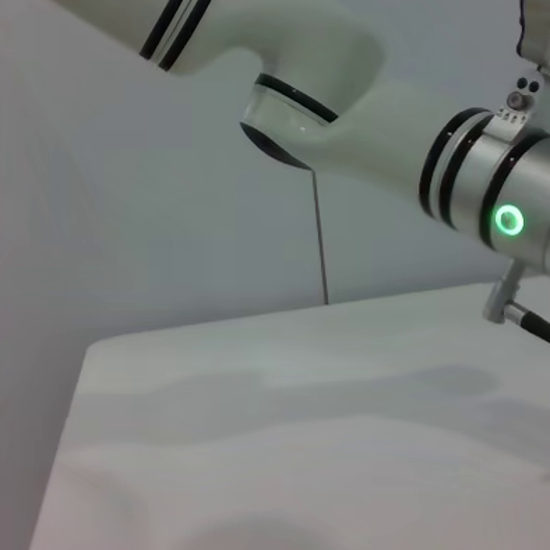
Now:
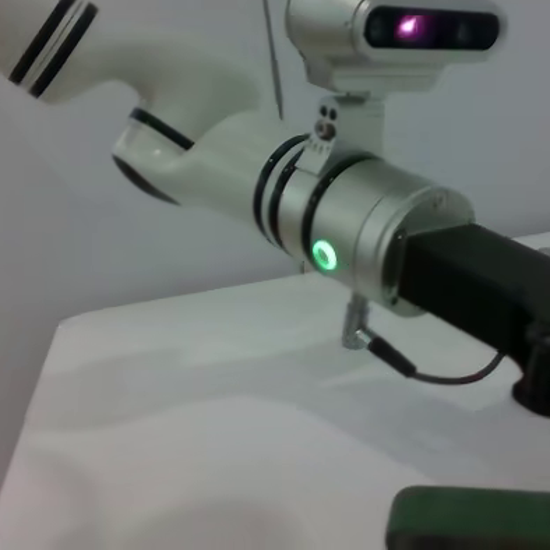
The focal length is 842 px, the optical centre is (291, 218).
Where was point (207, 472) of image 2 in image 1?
[250, 493]
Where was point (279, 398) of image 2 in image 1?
[315, 424]
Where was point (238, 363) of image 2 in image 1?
[271, 390]
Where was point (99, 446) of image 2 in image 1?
[142, 465]
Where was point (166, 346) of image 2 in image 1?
[199, 372]
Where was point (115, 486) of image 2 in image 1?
[161, 503]
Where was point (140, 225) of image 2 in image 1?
[171, 253]
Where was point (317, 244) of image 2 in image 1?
moved
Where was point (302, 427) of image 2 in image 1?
[340, 453]
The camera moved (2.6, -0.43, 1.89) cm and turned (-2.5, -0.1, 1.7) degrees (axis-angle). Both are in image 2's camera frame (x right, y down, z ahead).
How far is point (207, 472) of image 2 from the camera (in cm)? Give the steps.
In image 1: (250, 493)
Lens distortion: small
With the camera's turn undone = (250, 493) rotated by (2.5, 0.1, -1.7) degrees = (260, 454)
Disparity in x = 260 − 207 = 53 px
Pixels from centre = 260 − 291 = -31 px
Depth = (focal length × move right − pixels from centre × move ahead) ÷ disparity = (842 × 2.6 − (-31) × 1.89) ÷ 53 = (2189.2 − (-58.59)) ÷ 53 = 2247.79 ÷ 53 = 42.4 cm
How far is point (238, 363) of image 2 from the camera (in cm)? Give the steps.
In image 1: (271, 390)
Lens distortion: small
With the camera's turn undone = (271, 390) rotated by (2.5, 0.1, -1.7) degrees = (277, 353)
Disparity in x = 277 − 238 = 39 px
Pixels from centre = 277 − 291 = -14 px
Depth = (focal length × move right − pixels from centre × move ahead) ÷ disparity = (842 × 2.6 − (-14) × 1.89) ÷ 39 = (2189.2 − (-26.46)) ÷ 39 = 2215.66 ÷ 39 = 56.8 cm
